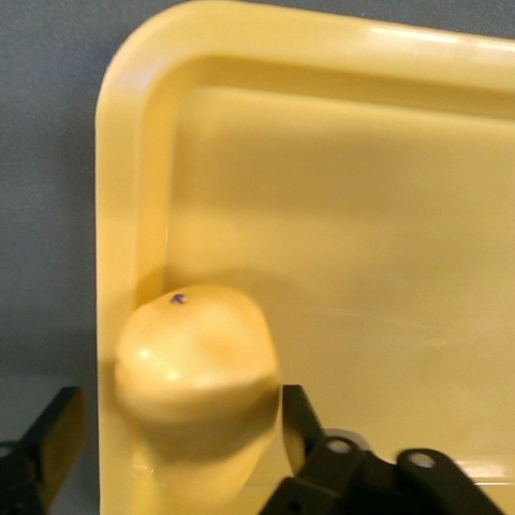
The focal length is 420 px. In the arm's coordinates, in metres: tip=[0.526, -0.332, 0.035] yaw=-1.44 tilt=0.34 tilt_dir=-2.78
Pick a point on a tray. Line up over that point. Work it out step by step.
Tray: at (342, 168)
Where the gripper would land: (183, 419)
Gap right in the picture ~ 0.067 m
Gap up in the picture ~ 0.089 m
Picture right, in the arm's axes = (cos(yaw), sin(yaw)) = (cos(-1.44), sin(-1.44)) = (0.130, -0.991)
Picture up, in the arm's axes = (-sin(yaw), cos(yaw)) = (0.991, 0.130)
Move = gap right * picture right + gap up * picture up = 0.067 * (0.130, -0.991) + 0.089 * (0.991, 0.130) = (0.097, -0.055) m
Target = tip + move = (0.526, -0.332) + (0.097, -0.055) = (0.623, -0.387) m
Length of the move = sqrt(0.097**2 + (-0.055)**2) = 0.112 m
Already lined up (within 0.02 m)? 0.112 >= 0.02, so no
